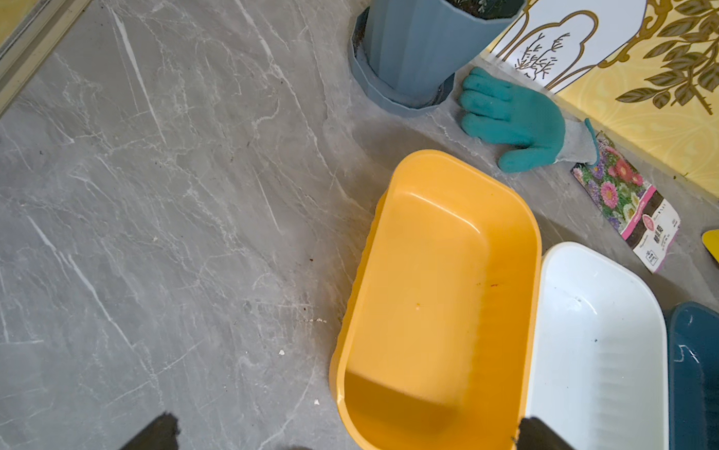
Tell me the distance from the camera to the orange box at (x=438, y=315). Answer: 35.0 cm
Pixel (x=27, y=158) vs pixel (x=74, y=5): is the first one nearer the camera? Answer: yes
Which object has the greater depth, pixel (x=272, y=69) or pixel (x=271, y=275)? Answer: pixel (x=272, y=69)
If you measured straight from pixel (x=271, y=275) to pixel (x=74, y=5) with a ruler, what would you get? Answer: 29.3 cm
